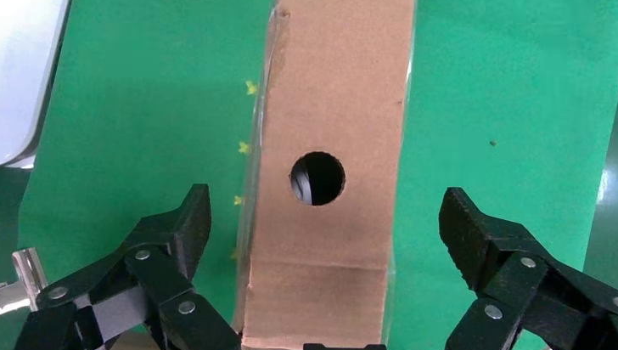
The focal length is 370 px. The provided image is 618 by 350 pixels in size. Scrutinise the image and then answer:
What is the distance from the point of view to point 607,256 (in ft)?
1.438

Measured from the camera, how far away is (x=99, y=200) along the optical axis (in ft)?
1.197

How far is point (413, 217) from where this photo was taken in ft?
1.305

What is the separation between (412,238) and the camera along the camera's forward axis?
39.8 centimetres

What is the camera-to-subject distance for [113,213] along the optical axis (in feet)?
1.201

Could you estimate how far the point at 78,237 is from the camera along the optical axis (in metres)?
0.363

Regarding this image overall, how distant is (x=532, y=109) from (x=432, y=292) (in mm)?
229

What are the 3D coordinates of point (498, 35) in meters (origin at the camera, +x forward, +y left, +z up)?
(0.407, -0.208, 0.154)

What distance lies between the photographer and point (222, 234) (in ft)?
1.234

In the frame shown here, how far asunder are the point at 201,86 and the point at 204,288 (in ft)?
0.674

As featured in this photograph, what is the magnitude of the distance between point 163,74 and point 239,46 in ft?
0.269

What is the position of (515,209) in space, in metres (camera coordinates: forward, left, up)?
(0.401, -0.223, -0.037)

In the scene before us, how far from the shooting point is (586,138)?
16.04 inches

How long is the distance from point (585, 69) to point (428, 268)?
0.925 feet
